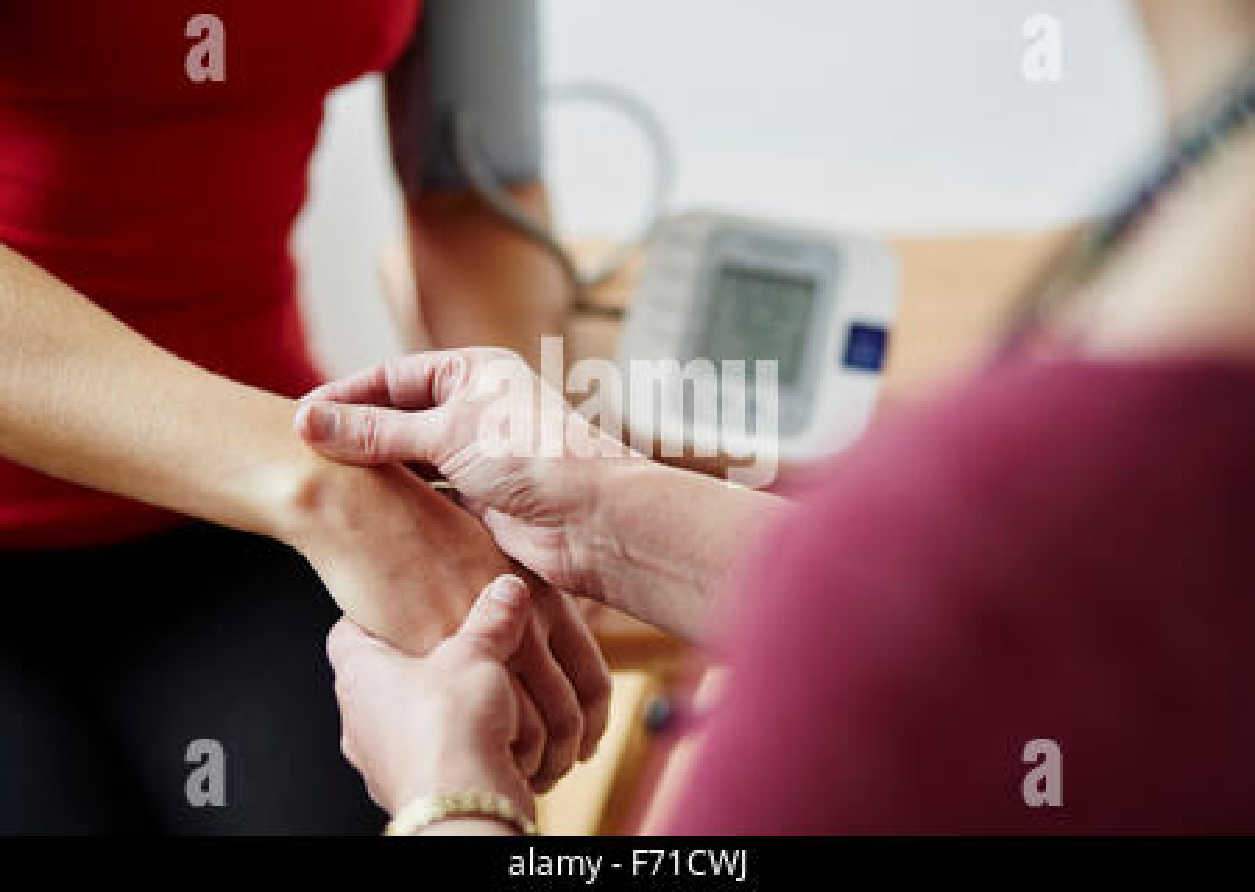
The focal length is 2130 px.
Does the blood pressure monitor at pixel (754,321) measure less than 20cm from side to side? Write 1 for yes and 0 for no. 1
